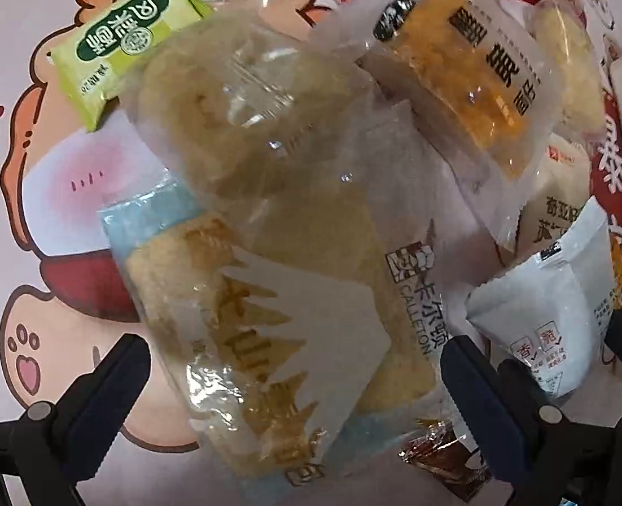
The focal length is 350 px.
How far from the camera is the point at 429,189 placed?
0.509 feet

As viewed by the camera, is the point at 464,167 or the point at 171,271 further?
the point at 464,167

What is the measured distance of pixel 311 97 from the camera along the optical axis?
0.094 meters

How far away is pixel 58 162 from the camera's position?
11.7 centimetres

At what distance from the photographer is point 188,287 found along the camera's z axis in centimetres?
11.0

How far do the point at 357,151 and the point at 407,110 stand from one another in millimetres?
41

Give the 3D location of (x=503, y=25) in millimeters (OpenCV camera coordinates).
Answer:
(90, -102, 115)

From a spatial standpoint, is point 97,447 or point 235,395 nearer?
point 97,447

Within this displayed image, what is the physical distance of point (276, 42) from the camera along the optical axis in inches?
3.76

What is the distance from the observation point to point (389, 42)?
111 millimetres

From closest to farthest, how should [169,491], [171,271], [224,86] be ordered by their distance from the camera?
[224,86]
[171,271]
[169,491]

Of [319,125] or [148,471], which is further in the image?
[148,471]

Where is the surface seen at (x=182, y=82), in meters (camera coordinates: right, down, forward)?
(-0.038, -0.051, 0.090)

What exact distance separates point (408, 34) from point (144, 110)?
10.0cm

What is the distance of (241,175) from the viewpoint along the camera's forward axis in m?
0.091

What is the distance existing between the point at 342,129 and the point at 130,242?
0.279 feet

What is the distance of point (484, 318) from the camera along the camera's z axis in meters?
0.119

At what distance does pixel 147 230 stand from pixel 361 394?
0.096 m

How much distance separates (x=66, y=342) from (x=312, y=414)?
10.8cm

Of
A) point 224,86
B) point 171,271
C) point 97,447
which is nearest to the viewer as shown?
point 97,447

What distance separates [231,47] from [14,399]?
0.185m

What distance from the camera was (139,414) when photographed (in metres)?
0.128

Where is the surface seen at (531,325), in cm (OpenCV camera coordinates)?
(8.6, 2.8, 11.3)
